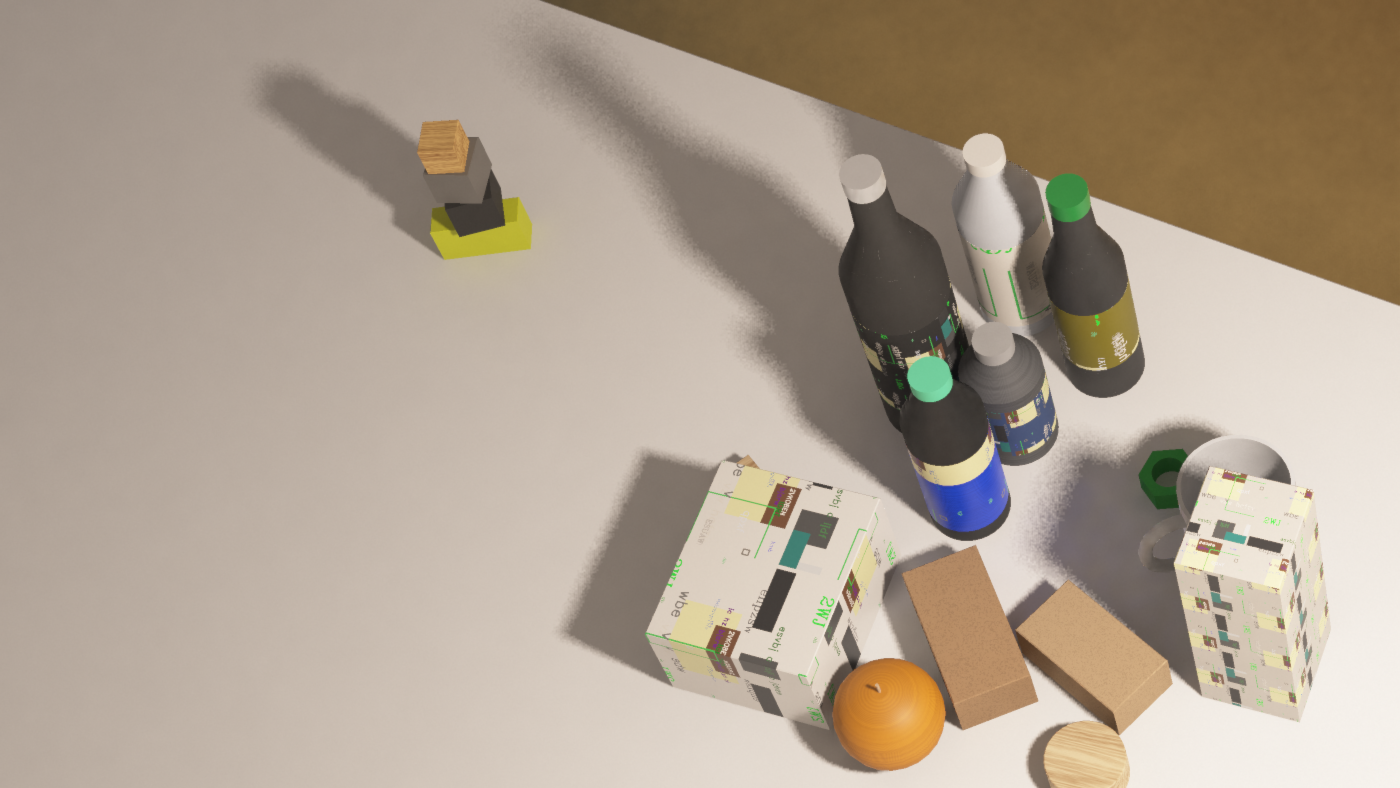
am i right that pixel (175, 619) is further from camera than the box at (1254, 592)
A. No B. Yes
B.
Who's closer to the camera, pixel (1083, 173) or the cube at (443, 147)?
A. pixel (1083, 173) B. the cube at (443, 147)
B.
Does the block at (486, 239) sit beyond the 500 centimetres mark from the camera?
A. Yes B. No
B.
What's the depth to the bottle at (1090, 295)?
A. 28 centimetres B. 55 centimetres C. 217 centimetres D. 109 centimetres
C.
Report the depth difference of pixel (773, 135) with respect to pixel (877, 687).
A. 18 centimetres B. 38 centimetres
B.
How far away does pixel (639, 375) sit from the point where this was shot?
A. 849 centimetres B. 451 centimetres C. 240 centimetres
C.
